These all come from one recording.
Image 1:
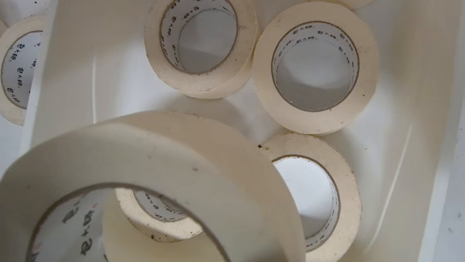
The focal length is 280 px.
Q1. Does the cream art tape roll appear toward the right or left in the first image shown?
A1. Right.

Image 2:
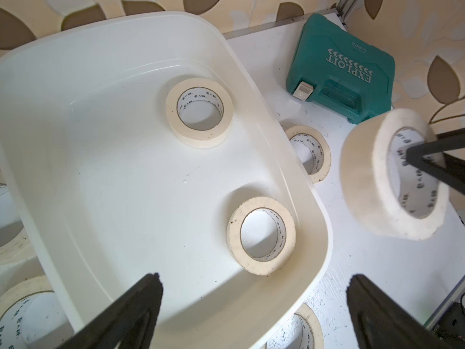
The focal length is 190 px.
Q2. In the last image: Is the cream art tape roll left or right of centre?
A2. Right.

